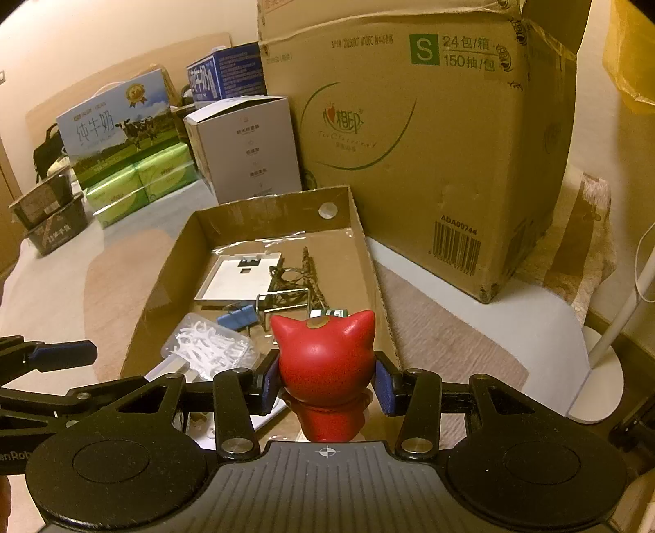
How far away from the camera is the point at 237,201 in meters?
0.373

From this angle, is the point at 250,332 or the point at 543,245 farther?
the point at 543,245

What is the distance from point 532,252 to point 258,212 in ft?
1.195

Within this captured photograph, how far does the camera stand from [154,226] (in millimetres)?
510

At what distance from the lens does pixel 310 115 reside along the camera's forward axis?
35.8 cm

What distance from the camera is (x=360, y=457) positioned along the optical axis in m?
0.055

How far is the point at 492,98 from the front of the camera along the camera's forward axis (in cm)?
17.1

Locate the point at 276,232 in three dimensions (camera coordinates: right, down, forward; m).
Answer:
(-0.066, -0.070, 0.407)

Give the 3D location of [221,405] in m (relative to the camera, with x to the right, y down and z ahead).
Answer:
(-0.028, 0.032, 0.073)

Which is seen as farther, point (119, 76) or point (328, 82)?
point (119, 76)

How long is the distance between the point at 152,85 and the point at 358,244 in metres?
0.602

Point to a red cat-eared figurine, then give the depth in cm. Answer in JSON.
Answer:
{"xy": [326, 361], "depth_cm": 11.1}

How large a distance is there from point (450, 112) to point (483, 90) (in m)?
0.038

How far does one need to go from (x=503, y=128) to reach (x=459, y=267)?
0.151 m

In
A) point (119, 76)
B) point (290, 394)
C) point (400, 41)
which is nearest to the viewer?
point (290, 394)

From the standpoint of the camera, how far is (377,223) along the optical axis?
366mm

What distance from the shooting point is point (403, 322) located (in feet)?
0.950

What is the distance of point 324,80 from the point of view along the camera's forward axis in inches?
11.73
